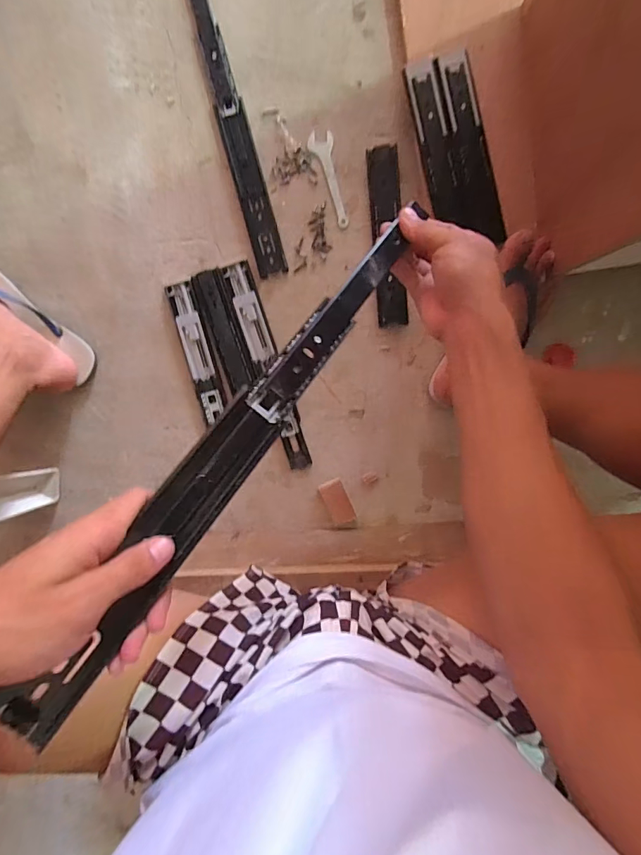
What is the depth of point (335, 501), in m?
0.666
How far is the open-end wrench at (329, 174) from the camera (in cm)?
63.3
